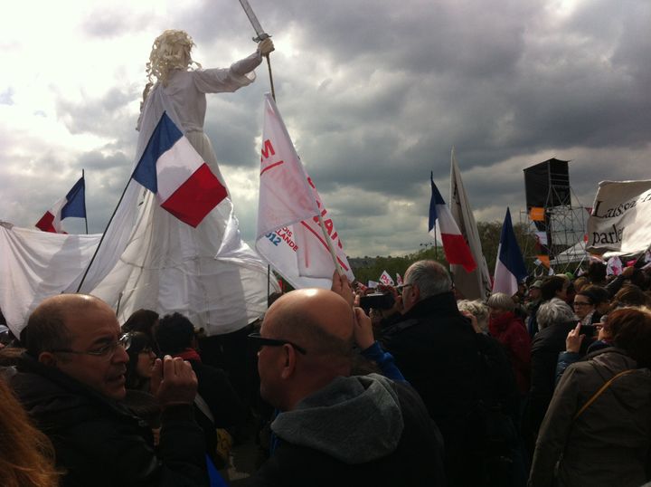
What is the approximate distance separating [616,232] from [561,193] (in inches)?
1687

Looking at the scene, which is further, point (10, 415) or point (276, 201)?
point (276, 201)

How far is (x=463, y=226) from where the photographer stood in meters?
7.73

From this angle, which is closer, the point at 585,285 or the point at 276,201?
the point at 276,201

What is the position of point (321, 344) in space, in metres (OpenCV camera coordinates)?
(-0.01, 0.31, 1.79)

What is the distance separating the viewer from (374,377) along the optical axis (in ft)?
6.18

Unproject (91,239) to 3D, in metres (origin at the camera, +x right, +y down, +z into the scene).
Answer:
(-3.34, -0.06, 8.27)

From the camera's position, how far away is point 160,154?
20.6ft

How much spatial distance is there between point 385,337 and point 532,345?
6.56 ft

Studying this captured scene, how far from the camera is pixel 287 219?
4.84 meters

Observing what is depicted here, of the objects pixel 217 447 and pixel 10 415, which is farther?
pixel 217 447

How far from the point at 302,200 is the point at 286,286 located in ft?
16.5

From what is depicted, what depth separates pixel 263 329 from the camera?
187cm

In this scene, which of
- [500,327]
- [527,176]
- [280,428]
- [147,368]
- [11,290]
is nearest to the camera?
[280,428]

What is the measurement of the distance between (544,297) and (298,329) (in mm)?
5278

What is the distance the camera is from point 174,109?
8.33m

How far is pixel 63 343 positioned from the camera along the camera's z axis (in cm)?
216

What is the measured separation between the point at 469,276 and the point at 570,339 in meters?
3.36

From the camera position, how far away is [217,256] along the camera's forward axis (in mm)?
7035

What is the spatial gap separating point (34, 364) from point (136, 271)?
6174 millimetres

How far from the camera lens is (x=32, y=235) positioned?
8070mm

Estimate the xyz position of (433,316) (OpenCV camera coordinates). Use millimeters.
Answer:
(658, 443, 3531)

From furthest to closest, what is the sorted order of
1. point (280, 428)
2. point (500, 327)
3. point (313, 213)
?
point (500, 327) > point (313, 213) > point (280, 428)
